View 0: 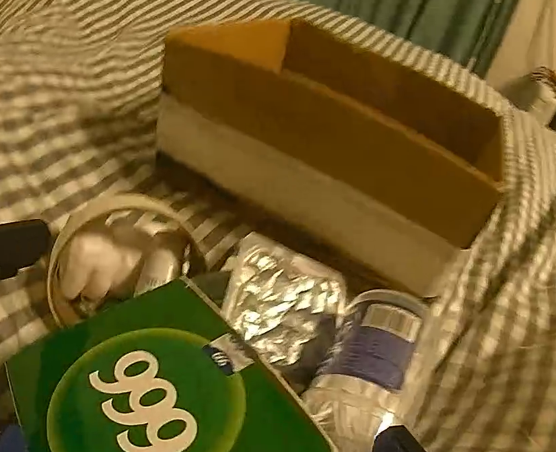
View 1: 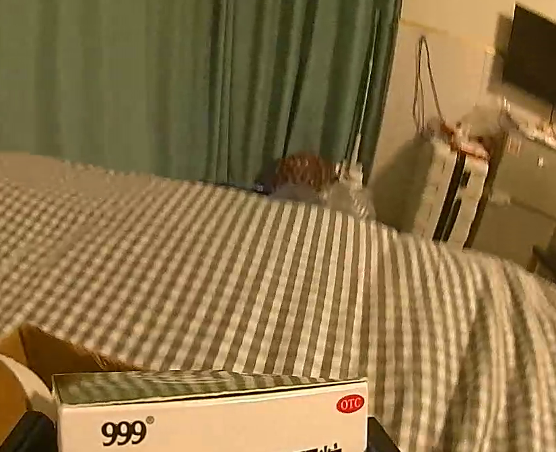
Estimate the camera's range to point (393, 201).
~2172 mm
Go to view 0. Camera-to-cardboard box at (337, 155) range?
~219 mm
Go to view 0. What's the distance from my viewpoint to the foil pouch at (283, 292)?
~201 mm
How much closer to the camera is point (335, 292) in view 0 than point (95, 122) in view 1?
987 mm
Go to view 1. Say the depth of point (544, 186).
~1576 mm
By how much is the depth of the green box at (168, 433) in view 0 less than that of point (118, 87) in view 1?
1196 mm
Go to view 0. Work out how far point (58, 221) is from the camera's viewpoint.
~236 mm
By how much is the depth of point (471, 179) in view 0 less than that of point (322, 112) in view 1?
2043 mm
